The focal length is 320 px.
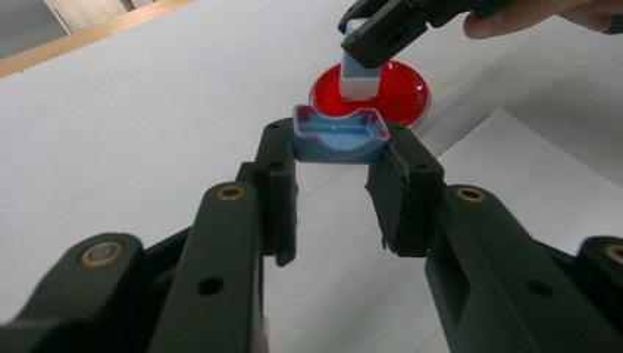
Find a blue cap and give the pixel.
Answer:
(338, 137)

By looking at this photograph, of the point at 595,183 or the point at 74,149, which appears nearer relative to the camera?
the point at 595,183

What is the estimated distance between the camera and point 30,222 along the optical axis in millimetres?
190

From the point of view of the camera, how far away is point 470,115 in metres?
0.21

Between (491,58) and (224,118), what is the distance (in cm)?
20.9

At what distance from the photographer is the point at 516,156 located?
185mm

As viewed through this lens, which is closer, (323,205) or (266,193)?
(266,193)

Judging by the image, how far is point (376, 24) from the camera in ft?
0.51

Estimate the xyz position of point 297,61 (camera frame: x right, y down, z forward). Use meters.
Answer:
(-0.012, -0.097, 0.268)

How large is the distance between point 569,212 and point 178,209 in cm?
21.1

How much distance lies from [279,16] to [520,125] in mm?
240

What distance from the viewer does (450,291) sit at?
6.8 centimetres

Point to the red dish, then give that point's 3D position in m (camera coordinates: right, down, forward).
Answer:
(400, 91), at (0.059, -0.056, 0.212)

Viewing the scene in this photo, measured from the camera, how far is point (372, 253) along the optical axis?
159 millimetres

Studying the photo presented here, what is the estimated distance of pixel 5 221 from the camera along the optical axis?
7.54 inches

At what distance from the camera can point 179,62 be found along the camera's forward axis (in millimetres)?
284

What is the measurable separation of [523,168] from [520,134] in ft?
0.08

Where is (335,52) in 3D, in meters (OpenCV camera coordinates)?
(0.020, -0.106, 0.271)

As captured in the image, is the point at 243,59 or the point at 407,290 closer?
the point at 407,290

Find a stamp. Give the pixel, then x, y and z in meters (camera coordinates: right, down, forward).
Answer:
(360, 72), at (0.029, -0.061, 0.186)
